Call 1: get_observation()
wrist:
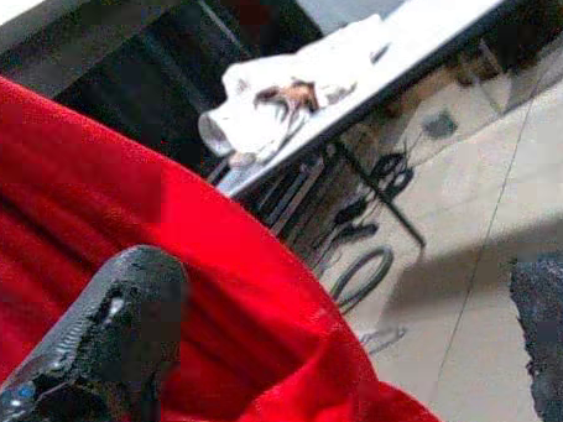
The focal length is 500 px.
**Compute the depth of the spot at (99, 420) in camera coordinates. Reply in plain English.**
Roughly 0.065 metres from the viewpoint.

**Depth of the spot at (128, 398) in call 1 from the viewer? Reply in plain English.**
Looks like 0.070 metres.

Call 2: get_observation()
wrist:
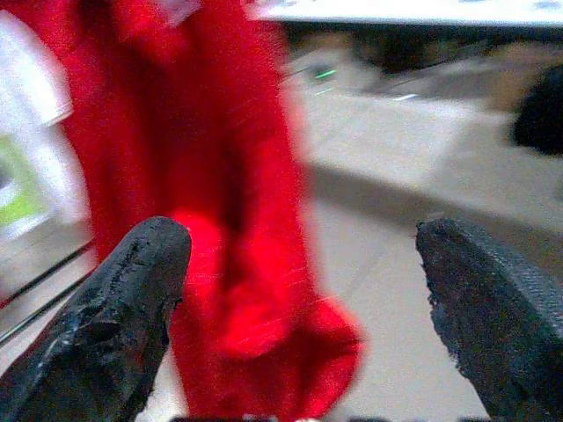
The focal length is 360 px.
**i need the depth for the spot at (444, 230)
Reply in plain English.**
That's 0.089 metres.

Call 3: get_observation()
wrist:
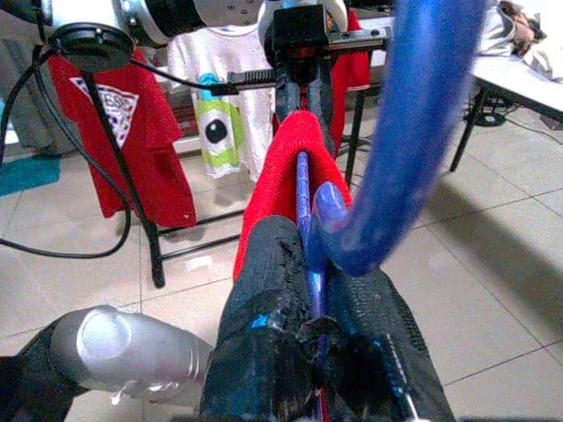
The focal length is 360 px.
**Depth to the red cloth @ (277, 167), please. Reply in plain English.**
Roughly 0.118 metres from the viewpoint.

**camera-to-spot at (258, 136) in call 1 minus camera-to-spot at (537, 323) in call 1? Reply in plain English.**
The spot at (258, 136) in call 1 is farther by 0.958 metres.

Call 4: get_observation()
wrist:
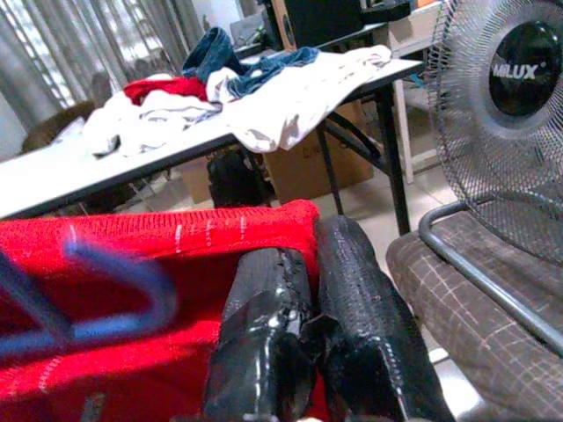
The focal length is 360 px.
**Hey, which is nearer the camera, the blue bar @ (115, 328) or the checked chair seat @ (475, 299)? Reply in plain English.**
The blue bar is closer.

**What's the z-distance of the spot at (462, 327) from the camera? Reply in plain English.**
About 0.519 metres from the camera.

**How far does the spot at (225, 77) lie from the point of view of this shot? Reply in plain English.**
Its depth is about 0.800 metres.

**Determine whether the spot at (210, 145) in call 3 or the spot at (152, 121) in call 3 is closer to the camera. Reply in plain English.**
The spot at (152, 121) in call 3 is in front.

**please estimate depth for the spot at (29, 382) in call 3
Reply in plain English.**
Looks like 0.342 metres.

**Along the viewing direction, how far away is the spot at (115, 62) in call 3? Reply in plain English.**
Roughly 0.317 metres from the viewpoint.

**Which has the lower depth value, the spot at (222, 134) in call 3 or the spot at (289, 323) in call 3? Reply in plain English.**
The spot at (289, 323) in call 3 is closer.

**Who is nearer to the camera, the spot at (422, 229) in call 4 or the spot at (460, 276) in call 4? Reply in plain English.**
That would be the spot at (460, 276) in call 4.

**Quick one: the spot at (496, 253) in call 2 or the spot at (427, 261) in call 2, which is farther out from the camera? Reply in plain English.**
The spot at (427, 261) in call 2 sits farther back.

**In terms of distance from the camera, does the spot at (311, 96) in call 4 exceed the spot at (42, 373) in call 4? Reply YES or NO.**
YES.

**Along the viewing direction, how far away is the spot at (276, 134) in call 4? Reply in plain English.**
The spot at (276, 134) in call 4 sits about 0.639 metres away.

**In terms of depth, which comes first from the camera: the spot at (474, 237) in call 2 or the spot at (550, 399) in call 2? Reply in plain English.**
The spot at (550, 399) in call 2 sits closer.

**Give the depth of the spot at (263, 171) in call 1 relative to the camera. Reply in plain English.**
About 0.974 metres from the camera.

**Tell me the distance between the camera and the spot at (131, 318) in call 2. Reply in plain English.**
The depth is 0.065 metres.

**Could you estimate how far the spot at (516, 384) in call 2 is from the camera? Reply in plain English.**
Somewhere near 0.063 metres.

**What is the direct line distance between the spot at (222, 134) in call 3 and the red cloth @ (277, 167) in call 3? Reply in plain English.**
That's roughly 1.096 metres.

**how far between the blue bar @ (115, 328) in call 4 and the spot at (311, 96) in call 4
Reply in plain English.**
About 0.638 metres apart.

